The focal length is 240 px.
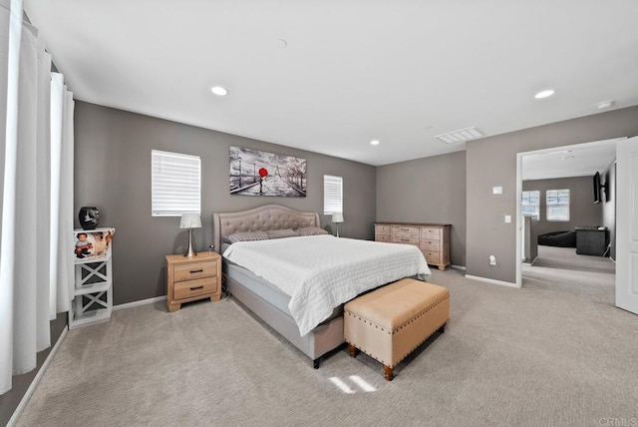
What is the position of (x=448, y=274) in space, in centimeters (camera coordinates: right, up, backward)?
(263, -125, -480)

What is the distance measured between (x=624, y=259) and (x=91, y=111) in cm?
707

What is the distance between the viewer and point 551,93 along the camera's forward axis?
2723mm

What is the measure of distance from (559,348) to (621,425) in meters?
0.87

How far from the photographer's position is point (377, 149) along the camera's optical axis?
17.0 ft

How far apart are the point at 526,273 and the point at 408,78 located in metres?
4.81

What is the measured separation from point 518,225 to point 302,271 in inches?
155

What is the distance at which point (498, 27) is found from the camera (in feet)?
5.78

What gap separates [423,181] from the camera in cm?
595

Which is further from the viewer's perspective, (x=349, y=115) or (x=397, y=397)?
(x=349, y=115)

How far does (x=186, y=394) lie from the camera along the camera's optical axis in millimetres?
1688

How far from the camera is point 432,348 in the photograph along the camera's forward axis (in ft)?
7.27

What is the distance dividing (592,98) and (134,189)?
19.5 ft

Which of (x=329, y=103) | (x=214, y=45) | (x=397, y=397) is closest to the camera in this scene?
(x=397, y=397)

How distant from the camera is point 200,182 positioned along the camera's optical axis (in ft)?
12.5

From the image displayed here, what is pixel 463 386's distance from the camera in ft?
5.70

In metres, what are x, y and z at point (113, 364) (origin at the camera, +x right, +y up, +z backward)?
(-1.75, -1.28, -2.01)

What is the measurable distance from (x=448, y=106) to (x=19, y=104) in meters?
3.87

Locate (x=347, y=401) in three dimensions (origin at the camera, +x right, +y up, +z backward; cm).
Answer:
(20, -129, -162)

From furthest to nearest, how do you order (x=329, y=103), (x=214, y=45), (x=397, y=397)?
(x=329, y=103)
(x=214, y=45)
(x=397, y=397)

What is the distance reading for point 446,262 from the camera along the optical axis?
5.23 m

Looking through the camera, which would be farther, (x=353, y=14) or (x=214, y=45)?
(x=214, y=45)

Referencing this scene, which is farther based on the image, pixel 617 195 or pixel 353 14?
pixel 617 195
